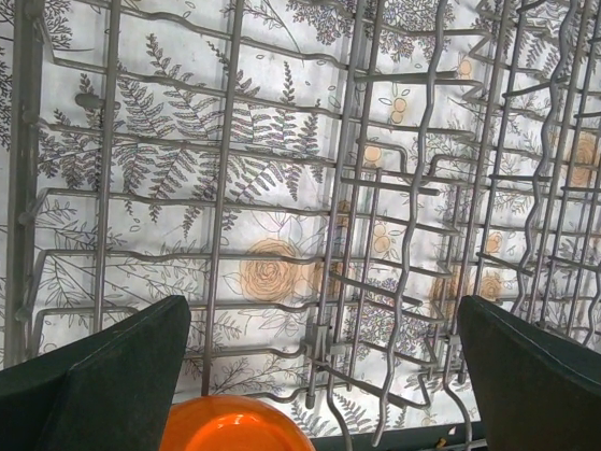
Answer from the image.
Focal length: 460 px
The z-distance from the camera to the point at (60, 55) is 221 mm.
A straight line from the point at (332, 360) to the point at (419, 412) would be 105 mm long.
From the camera's viewpoint, the farther of the point at (34, 58) and the point at (419, 412) is the point at (419, 412).
The z-distance from the camera to the point at (517, 230) is 353 mm.
Looking at the point at (166, 269) and the point at (427, 29), what sits nearer the lens is the point at (166, 269).
The point at (332, 360) appears at a camera distance of 300 mm.
